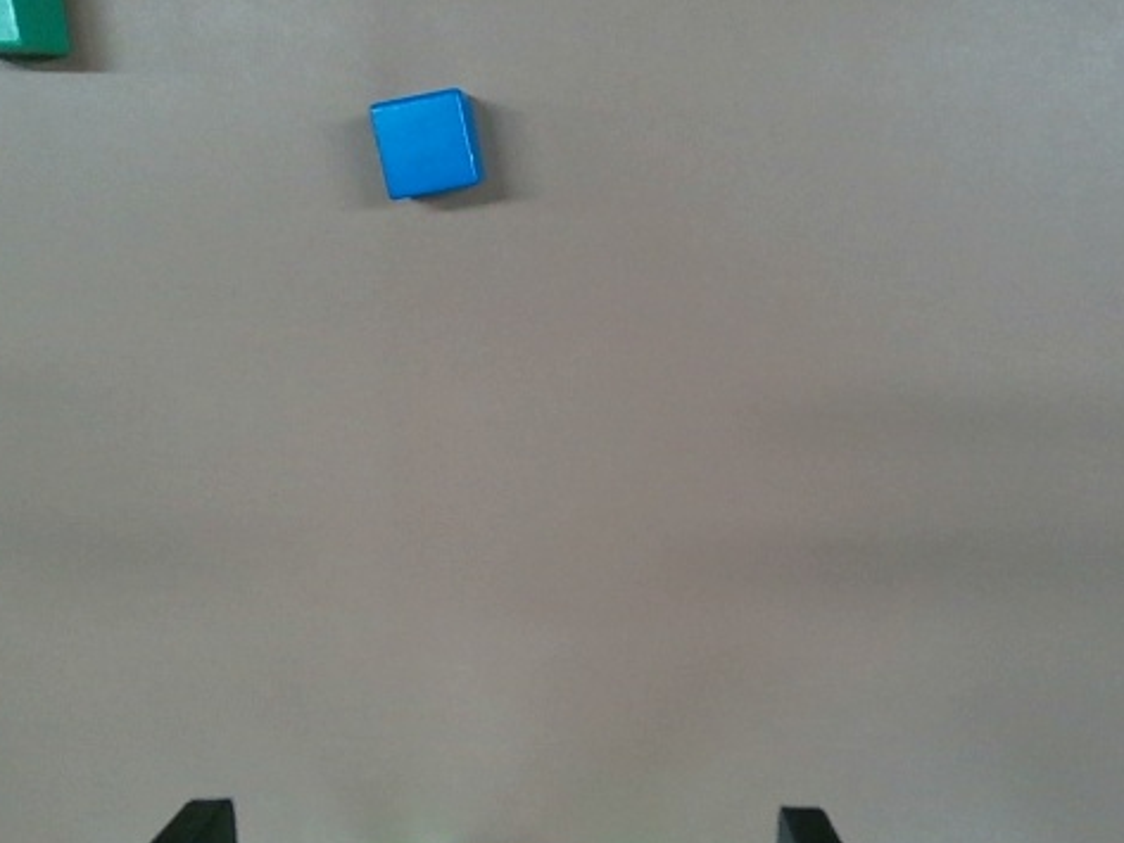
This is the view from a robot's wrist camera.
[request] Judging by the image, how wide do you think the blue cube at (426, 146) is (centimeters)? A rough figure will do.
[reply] 5 centimeters
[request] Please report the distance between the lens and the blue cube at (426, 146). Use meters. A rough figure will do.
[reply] 0.49 meters
